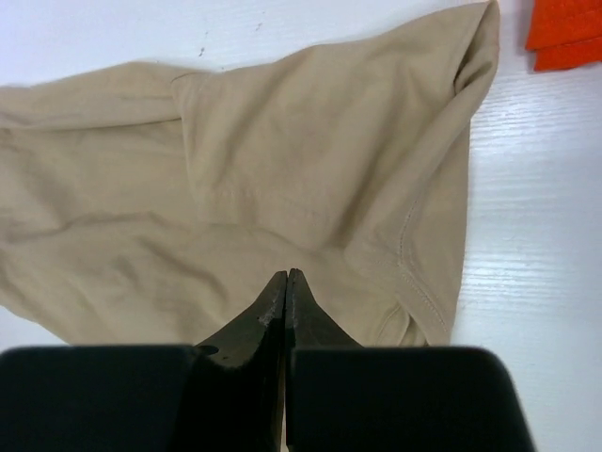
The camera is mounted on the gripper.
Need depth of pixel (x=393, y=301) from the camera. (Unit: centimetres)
~25.2 cm
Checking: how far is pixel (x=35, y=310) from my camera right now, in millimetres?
~348 mm
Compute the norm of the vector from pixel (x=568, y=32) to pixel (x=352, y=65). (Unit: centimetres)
~10.9 cm
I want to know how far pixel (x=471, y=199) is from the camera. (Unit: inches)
~8.8 in
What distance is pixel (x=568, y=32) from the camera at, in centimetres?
~17.9 cm
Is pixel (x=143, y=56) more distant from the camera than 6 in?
yes
